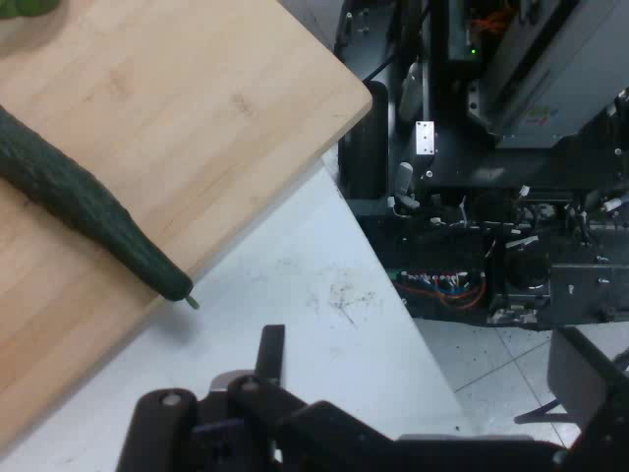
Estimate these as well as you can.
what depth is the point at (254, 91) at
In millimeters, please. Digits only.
413
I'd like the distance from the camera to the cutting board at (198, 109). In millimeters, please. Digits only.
410
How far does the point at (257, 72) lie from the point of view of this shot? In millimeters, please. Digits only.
416
